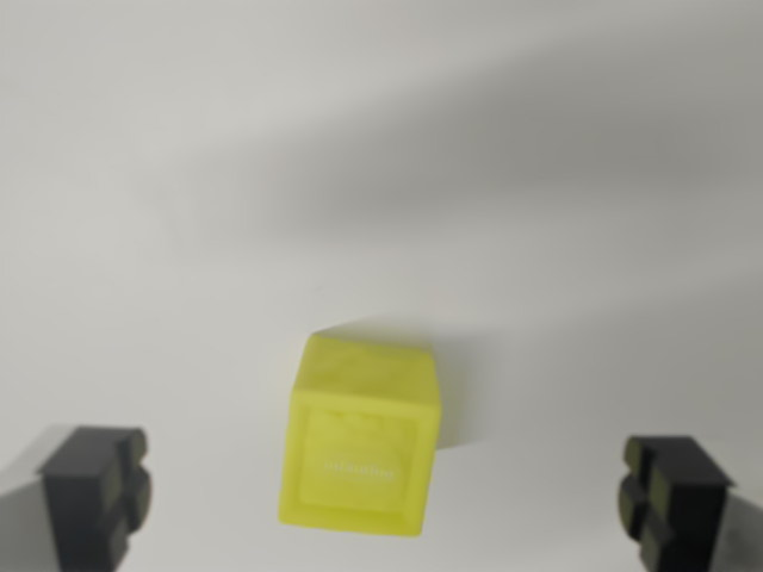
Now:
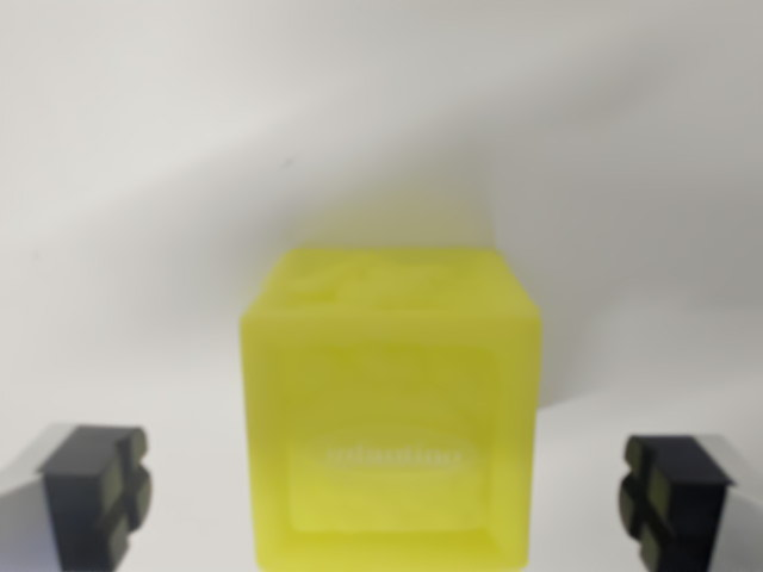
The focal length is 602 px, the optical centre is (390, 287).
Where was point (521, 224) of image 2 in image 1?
[447, 339]
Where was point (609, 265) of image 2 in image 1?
[495, 368]
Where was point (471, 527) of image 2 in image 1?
[393, 511]
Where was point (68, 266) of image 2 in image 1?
[172, 330]
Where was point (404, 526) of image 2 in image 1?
[358, 506]
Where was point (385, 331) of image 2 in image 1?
[362, 407]
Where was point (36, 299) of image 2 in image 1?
[148, 347]
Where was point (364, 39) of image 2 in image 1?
[369, 228]
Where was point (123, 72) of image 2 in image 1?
[227, 227]
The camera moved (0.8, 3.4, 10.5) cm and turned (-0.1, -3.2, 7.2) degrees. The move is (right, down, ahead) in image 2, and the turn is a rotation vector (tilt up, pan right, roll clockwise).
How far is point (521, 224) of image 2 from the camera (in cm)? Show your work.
Same point in image 1: (447, 339)
Lens distortion: small
With the camera's turn undone = (447, 339) rotated by (0.1, 3.2, -7.2) degrees = (487, 329)
Disparity in y = 329 - 224 = 105 px
Pixels from centre = 329 - 287 = 42 px
Depth = (focal length · move down - pixels from centre · move ahead) / disparity = (602 · 3.4 - 42 · 10.5) / 105 = (2046.8 - 441) / 105 = 1605.8 / 105 = 15.3 cm
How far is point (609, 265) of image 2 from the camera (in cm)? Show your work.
Same point in image 1: (495, 368)
Lens distortion: small
With the camera's turn undone = (495, 368) rotated by (0.1, 3.2, -7.2) degrees = (539, 352)
Disparity in y = 352 - 265 = 87 px
Pixels from centre = 352 - 287 = 65 px
Depth = (focal length · move down - pixels from centre · move ahead) / disparity = (602 · 3.4 - 65 · 10.5) / 87 = (2046.8 - 682.5) / 87 = 1364.3 / 87 = 15.7 cm
